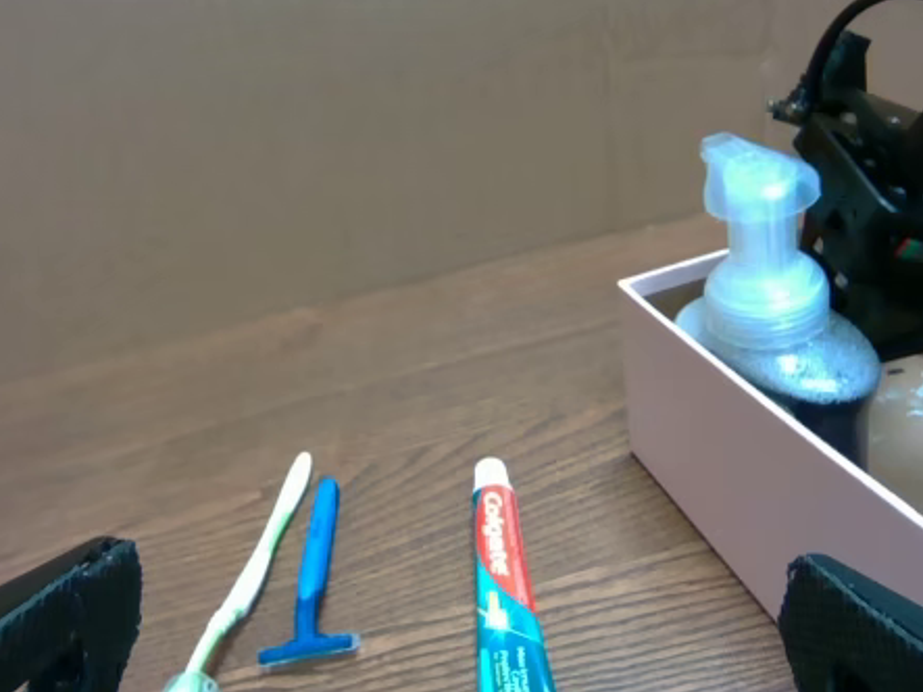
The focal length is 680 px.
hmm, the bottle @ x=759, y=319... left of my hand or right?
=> right
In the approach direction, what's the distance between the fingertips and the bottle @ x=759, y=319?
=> 0.16 meters
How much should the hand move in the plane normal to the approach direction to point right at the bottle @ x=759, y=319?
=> 0.12 meters to the right / 0.03 meters down
